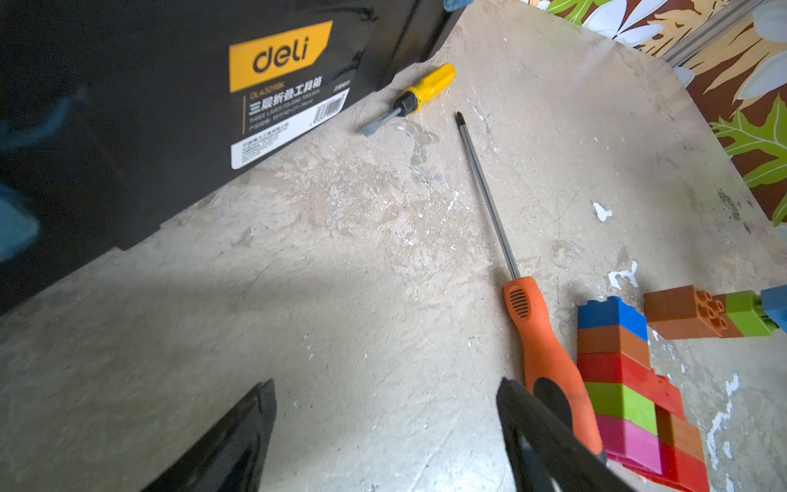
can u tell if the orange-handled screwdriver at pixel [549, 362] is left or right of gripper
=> right
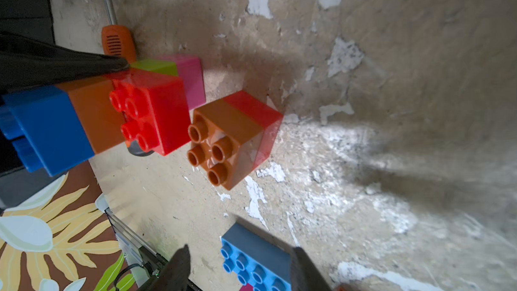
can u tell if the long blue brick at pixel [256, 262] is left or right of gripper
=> right
